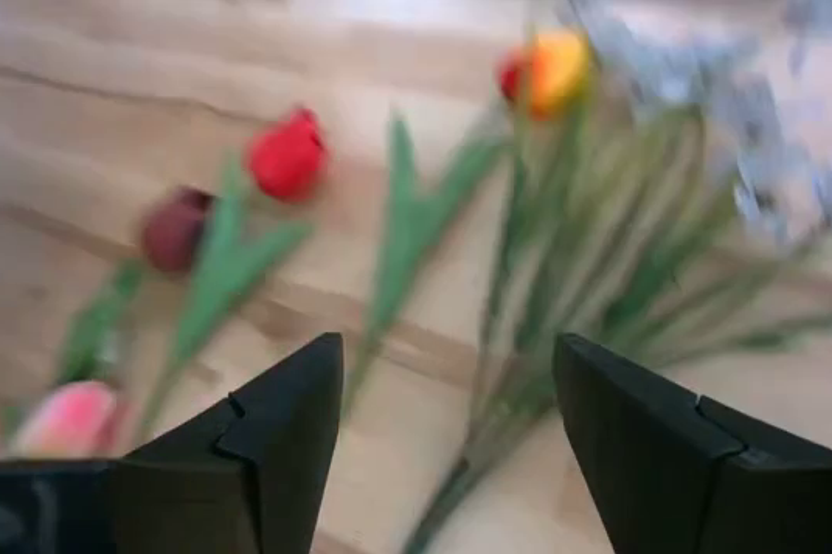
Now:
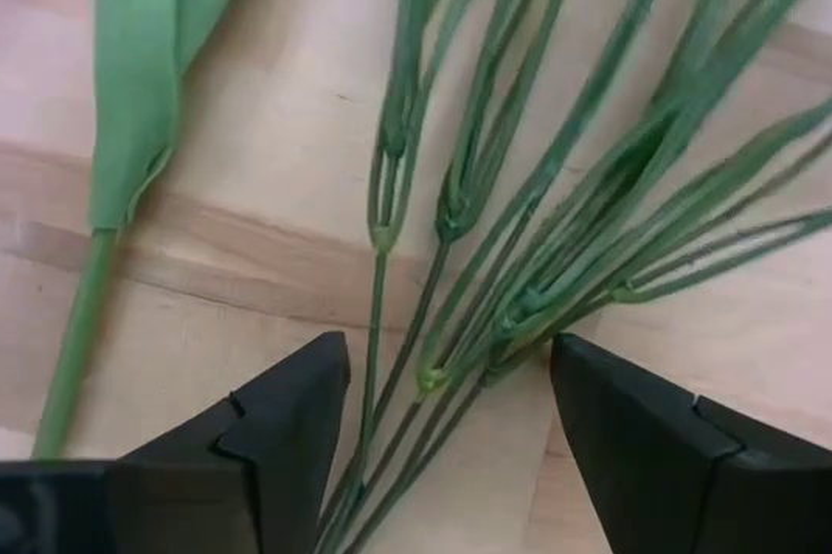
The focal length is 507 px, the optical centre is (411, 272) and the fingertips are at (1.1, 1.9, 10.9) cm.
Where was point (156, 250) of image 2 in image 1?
[387, 343]
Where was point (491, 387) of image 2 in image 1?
[542, 419]
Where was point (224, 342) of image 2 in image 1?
[412, 387]
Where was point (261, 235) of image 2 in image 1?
[433, 340]
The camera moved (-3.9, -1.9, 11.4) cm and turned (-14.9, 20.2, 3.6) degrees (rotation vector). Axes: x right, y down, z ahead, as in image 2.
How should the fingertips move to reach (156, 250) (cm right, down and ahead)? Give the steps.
In image 1: (387, 343)
Lens distortion: small
With the camera's turn undone = (387, 343) rotated by (14.9, -20.2, -3.6) degrees = (197, 217)
Parallax in x = 197 - 156 = 41 px
Pixels from centre = 197 - 411 = -214 px
Depth = (focal length × move right - pixels from centre × move ahead) / parallax = (507 × (-3.9) - (-214) × 11.4) / 41 = (-1977.3 - (-2439.6)) / 41 = 462.3 / 41 = 11.3 cm
Right of the camera = (x - centre x) × depth / focal length = (156 - 411) × 11.3 / 507 = -5.7 cm
Down from the camera = (y - centre y) × depth / focal length = (250 - 272) × 11.3 / 507 = -0.5 cm
Offset = (right, down, depth) - fingertips = (-5.7, -0.5, 11.3) - (1.1, 1.9, 10.9) = (-6.8, -2.4, 0.4) cm
Between the fingers? no
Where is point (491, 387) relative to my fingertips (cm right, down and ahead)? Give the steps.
In image 1: (542, 419)
Lens distortion: small
With the camera's turn undone = (542, 419) rotated by (14.9, -20.2, -3.6) degrees = (362, 278)
Parallax in x = 362 - 491 = -129 px
Pixels from centre = 362 - 411 = -49 px
Depth = (focal length × move right - pixels from centre × move ahead) / parallax = (507 × (-3.9) - (-49) × 11.4) / (-129) = (-1977.3 - (-558.6)) / (-129) = -1418.7 / (-129) = 11.0 cm
Right of the camera = (x - centre x) × depth / focal length = (491 - 411) × 11.0 / 507 = 1.7 cm
Down from the camera = (y - centre y) × depth / focal length = (387 - 272) × 11.0 / 507 = 2.5 cm
Offset = (right, down, depth) - fingertips = (1.7, 2.5, 11.0) - (1.1, 1.9, 10.9) = (0.6, 0.6, 0.1) cm
Between the fingers? yes
